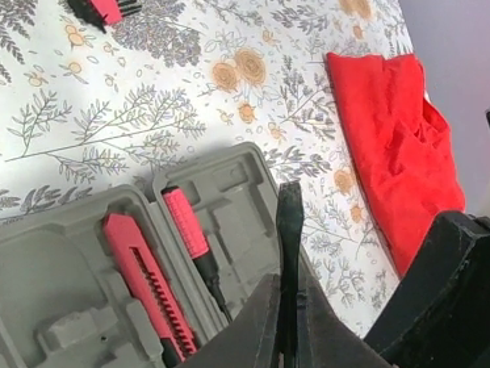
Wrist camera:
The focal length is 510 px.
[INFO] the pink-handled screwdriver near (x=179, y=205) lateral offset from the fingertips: 8.5 cm to the left
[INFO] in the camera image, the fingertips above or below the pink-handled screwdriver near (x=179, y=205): below
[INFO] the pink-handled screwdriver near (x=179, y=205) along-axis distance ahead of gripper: 17.0 cm
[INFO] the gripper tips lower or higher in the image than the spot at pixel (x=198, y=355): higher
